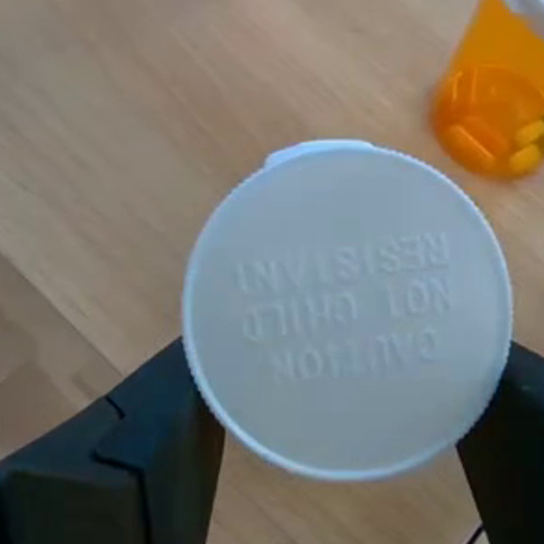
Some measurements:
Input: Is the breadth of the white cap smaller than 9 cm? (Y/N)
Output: Y
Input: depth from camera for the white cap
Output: Around 7.9 cm
